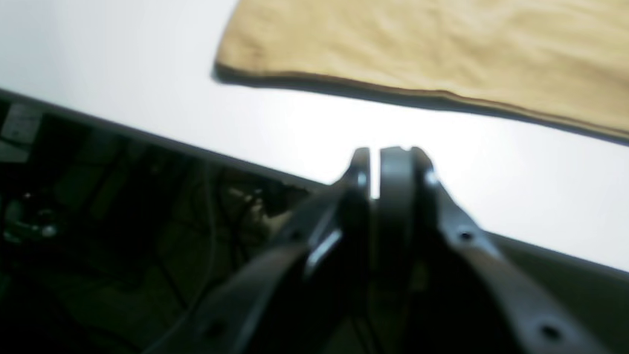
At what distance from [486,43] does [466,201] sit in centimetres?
9.2

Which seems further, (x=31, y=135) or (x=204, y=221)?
(x=204, y=221)

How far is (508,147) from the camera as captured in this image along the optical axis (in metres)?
0.176

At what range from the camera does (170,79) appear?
0.618 ft

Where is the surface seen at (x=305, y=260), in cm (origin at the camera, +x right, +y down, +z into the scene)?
(-0.2, 1.7, 8.0)

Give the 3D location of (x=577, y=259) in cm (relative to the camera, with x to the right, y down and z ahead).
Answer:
(11.0, 3.4, 15.2)

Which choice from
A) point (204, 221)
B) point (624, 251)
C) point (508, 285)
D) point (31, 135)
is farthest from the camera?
point (204, 221)

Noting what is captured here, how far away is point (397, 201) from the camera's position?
0.100 m

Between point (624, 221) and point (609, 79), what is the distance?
83 millimetres

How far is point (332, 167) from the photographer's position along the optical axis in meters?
0.168

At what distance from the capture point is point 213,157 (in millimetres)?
175

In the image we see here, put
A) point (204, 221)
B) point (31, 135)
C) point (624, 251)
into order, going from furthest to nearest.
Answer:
point (204, 221)
point (31, 135)
point (624, 251)

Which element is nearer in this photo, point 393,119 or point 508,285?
point 508,285

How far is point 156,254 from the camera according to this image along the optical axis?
2.818ft

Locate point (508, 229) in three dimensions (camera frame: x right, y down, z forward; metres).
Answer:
(0.080, 0.022, 0.156)

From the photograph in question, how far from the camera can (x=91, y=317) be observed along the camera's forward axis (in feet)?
2.625

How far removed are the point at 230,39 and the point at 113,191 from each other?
0.545 meters

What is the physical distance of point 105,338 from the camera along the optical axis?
78.3cm

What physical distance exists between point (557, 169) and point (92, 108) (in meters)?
0.200

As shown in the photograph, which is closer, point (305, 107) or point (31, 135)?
point (305, 107)

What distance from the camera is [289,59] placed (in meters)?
0.188

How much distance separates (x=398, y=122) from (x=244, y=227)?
2.493 ft

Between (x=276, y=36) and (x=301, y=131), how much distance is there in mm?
49
